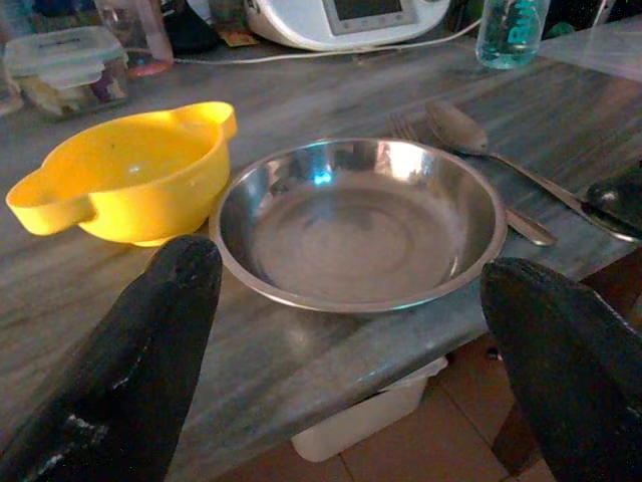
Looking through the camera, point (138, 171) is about 0.28 m away.
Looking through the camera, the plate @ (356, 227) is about 0.26 m away.
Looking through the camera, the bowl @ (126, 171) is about 0.28 m away.
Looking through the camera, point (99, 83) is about 0.43 m away.
